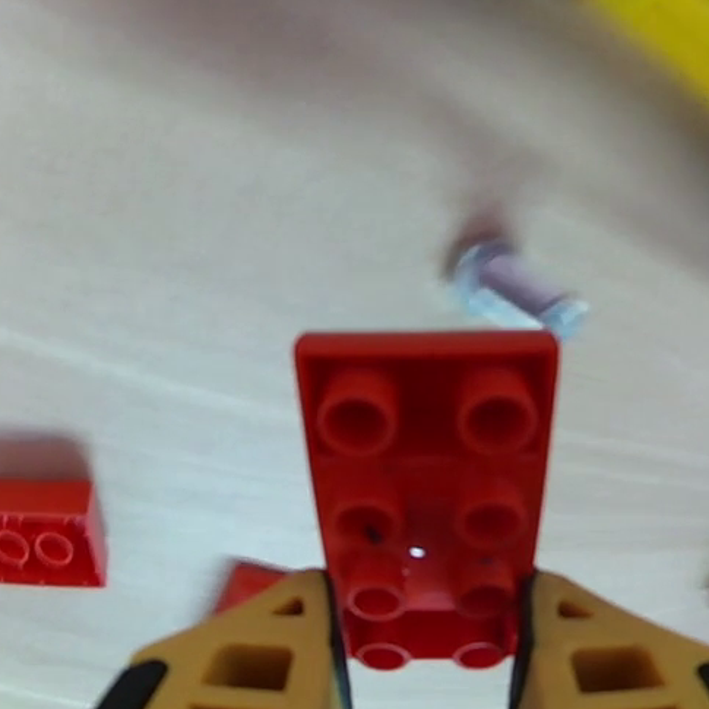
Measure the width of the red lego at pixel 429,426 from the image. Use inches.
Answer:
~1.2 inches
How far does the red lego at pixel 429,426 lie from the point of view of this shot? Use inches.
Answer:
~3.0 inches
